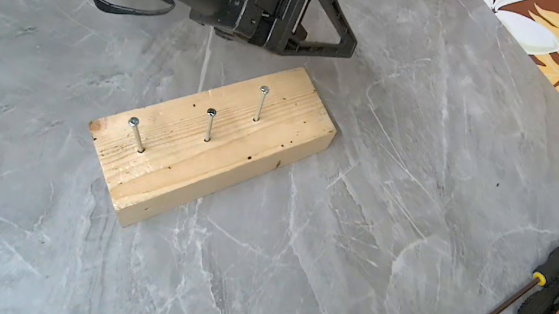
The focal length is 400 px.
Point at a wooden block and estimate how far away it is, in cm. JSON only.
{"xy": [182, 169], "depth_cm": 33.5}
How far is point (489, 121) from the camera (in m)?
0.521
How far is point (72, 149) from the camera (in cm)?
35.6
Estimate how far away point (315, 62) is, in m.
0.482
